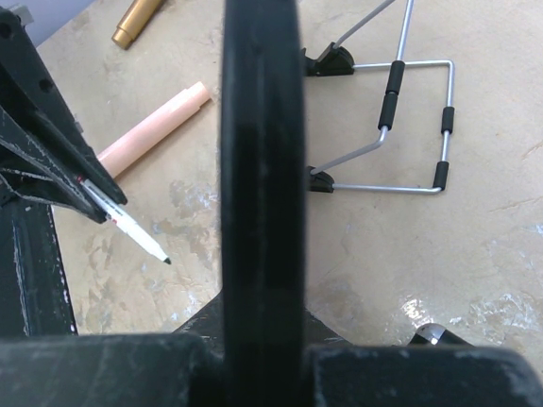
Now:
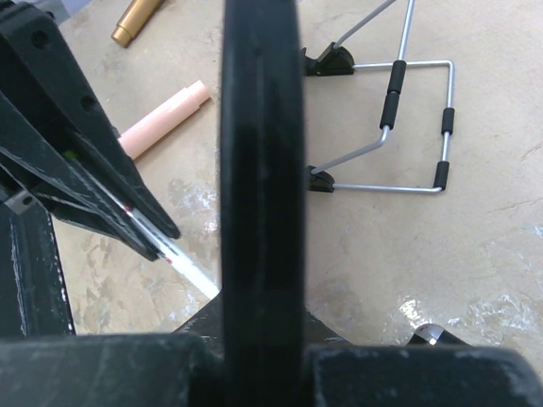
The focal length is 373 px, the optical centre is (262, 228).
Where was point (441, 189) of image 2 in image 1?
[441, 189]
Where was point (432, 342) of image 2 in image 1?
[434, 341]
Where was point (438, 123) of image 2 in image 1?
[438, 122]
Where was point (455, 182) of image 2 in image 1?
[456, 181]
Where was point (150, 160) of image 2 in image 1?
[151, 161]
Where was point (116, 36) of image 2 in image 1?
[117, 38]
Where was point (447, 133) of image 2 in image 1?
[446, 132]
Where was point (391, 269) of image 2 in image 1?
[392, 269]
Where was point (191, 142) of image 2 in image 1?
[191, 143]
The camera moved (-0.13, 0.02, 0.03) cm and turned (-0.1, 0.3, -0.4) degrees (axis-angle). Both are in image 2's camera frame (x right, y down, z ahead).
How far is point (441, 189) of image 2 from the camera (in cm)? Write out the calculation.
In image 1: (441, 189)
Lens distortion: small
Without the rotation = (441, 189) rotated by (0.1, -0.3, 0.4) degrees = (439, 190)
Shift in x = 439 - 441 = -2 px, too small to triangulate
Depth ~ 33.6 cm
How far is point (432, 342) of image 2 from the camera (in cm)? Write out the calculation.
In image 1: (434, 341)
Lens distortion: small
Without the rotation = (434, 341) rotated by (0.1, -0.3, 0.4) degrees = (431, 341)
Shift in x = 431 - 432 = -1 px, too small to triangulate
Depth ~ 24.5 cm
